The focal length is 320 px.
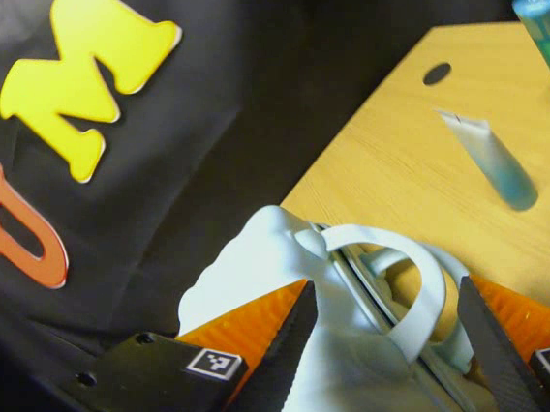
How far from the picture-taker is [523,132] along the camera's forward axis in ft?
0.778

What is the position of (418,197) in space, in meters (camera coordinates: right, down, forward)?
(0.167, -0.008, 0.330)

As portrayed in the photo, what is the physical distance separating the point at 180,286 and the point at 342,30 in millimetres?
656

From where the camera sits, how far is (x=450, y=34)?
1.328 feet

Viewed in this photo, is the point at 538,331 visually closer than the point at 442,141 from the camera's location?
Yes

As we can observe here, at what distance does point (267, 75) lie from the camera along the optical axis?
46.0cm

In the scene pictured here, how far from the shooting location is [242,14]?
1.329ft

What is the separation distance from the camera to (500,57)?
0.298m

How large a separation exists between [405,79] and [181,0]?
16.72 inches

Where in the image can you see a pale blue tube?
(493, 148)

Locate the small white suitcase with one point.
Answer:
[342, 393]

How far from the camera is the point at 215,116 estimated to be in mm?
484

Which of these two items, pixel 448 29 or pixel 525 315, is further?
pixel 448 29

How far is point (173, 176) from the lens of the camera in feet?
1.727

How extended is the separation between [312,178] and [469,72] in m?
0.330

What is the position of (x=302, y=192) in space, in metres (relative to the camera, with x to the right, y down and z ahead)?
(0.048, -0.026, 0.537)

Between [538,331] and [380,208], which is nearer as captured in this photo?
[538,331]

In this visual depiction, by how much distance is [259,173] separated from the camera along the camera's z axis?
543 mm

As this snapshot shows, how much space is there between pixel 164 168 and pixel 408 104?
0.429 m
